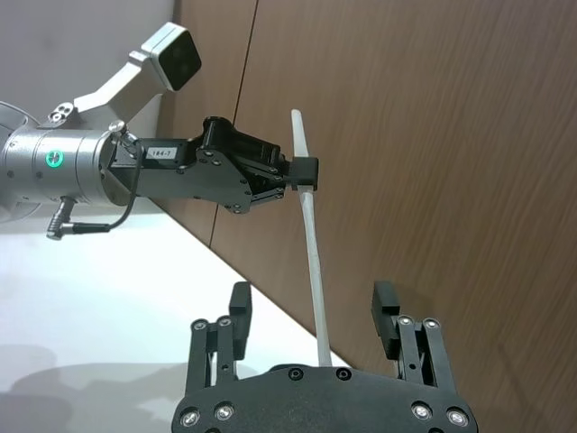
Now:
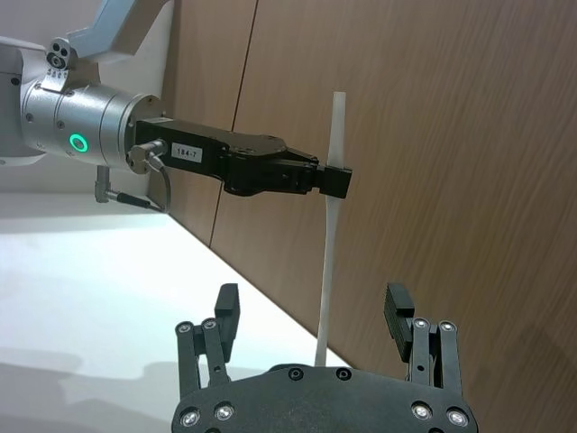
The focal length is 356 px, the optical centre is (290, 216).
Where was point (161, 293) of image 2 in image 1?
[162, 294]
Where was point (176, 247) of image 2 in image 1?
[176, 248]
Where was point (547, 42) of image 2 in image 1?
[547, 43]
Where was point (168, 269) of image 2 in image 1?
[168, 269]
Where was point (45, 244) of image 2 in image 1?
[45, 245]
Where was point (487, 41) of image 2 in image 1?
[487, 41]
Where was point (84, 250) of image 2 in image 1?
[84, 250]
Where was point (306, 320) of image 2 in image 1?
[307, 320]
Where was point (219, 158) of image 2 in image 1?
moved
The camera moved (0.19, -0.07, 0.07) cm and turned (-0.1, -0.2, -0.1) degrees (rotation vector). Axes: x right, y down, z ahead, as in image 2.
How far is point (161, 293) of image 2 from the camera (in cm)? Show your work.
Match in image 1: (162, 294)
Lens distortion: small
Corrected for the turn = (162, 294) rotated by (0.1, 0.2, 0.1) degrees = (163, 293)
Shift in x = 163 - 161 = 2 px, too small to triangulate
Estimated depth ~ 56.1 cm
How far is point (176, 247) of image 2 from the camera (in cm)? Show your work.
Match in image 1: (176, 248)
Lens distortion: small
Corrected for the turn = (176, 248) rotated by (0.1, 0.2, 0.1) degrees = (177, 247)
Shift in x = 177 - 176 = 1 px, too small to triangulate
Estimated depth ~ 72.6 cm
